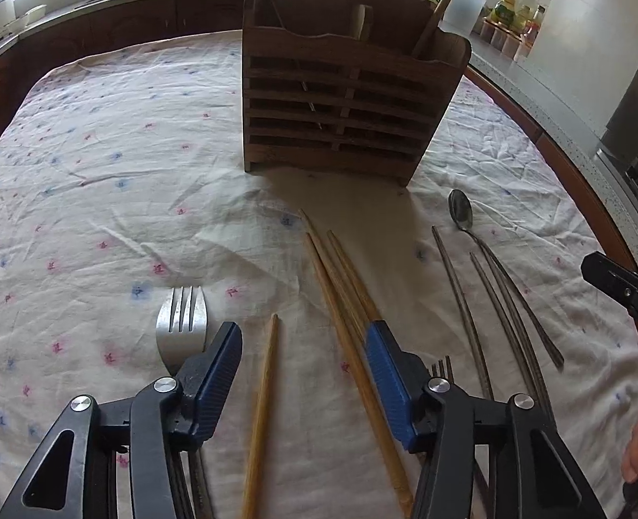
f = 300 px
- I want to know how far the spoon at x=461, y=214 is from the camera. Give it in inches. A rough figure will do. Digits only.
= 9
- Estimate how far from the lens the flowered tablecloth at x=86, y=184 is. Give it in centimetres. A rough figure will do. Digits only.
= 19
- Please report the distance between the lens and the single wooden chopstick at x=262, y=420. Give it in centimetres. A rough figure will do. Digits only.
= 13
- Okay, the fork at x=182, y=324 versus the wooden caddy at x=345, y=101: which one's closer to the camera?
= fork
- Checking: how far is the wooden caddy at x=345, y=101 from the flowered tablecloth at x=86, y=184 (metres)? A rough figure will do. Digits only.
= 0.22
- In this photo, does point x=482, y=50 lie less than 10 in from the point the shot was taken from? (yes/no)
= no
